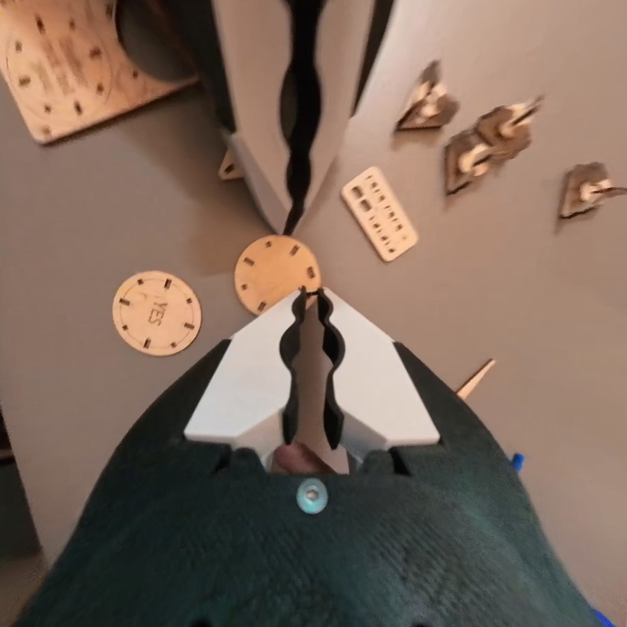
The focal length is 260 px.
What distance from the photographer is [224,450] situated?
0.202ft

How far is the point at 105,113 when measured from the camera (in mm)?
143

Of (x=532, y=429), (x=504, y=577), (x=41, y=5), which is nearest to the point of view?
(x=504, y=577)

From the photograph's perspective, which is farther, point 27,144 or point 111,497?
point 27,144

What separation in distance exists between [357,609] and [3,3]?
273 mm

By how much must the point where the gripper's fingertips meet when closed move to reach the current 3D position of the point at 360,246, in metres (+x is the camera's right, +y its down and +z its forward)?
(0.030, -0.028, 0.015)

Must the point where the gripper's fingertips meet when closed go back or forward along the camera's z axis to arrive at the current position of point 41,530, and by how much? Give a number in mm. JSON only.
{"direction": "forward", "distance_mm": 31}

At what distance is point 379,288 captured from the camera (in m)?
0.173

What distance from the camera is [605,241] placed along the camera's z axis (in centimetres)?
17.6

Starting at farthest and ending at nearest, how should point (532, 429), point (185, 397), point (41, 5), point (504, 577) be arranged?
point (532, 429) → point (41, 5) → point (185, 397) → point (504, 577)

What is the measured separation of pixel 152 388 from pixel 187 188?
0.422 ft

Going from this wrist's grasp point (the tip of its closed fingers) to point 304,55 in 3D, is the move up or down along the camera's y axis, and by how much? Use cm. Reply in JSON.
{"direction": "up", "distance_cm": 8.5}

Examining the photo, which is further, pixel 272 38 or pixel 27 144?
pixel 27 144

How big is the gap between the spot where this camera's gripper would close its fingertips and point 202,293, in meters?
0.072

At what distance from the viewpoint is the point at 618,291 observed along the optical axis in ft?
0.597

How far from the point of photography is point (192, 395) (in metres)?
0.074

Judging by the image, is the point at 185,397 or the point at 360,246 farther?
the point at 360,246

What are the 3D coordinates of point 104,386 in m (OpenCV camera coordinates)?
(-0.136, 0.048, 0.171)

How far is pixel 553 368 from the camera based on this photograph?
189 mm

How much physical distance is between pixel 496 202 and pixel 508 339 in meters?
0.092

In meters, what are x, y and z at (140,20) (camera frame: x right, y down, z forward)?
(-0.092, -0.155, 0.139)

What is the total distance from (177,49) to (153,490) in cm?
20.2

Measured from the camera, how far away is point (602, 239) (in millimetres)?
175

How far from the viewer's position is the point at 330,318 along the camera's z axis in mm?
106

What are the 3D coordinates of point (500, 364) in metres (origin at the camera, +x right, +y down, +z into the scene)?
(0.132, 0.036, 0.186)

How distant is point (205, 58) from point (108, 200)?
114 mm

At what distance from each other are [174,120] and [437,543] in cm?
20.8
